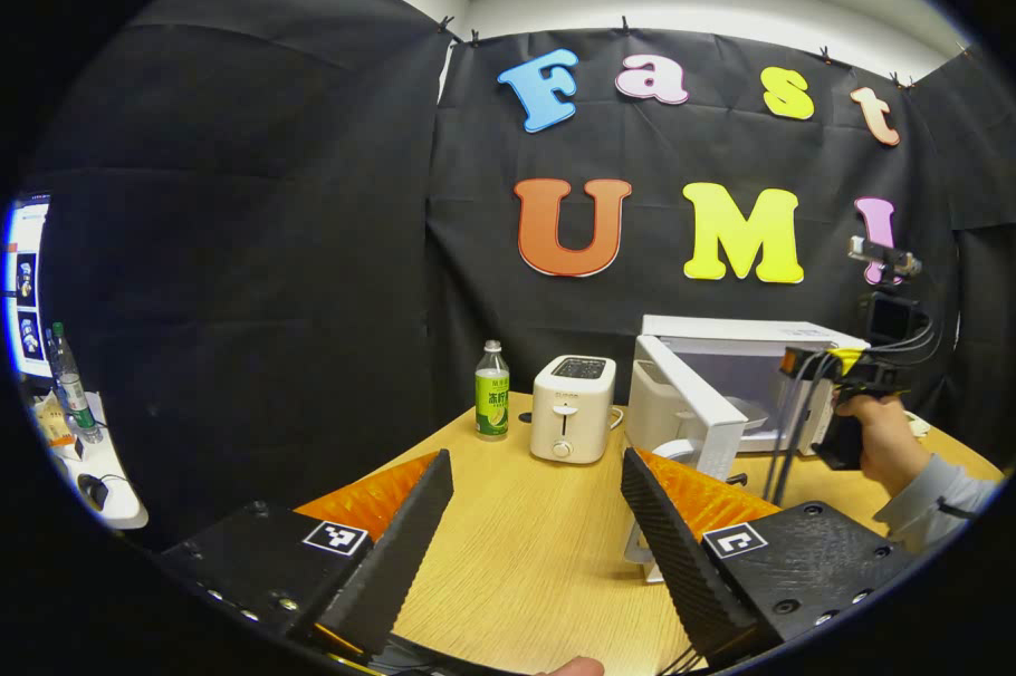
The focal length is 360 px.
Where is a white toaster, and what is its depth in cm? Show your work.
Location: (576, 377)
Endpoints: (532, 404), (609, 412)
Span in the image = sqrt((609 - 532)^2 + (412 - 404)^2) = 77 px
True span: about 11.6 cm
Distance from the camera = focal length * true span / span in the image = 360 * 11.6 / 77 = 54.2 cm
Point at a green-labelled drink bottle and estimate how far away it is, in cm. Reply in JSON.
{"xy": [491, 372], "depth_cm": 56.9}
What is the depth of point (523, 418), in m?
0.685
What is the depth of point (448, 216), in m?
0.898
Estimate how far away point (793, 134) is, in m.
0.762
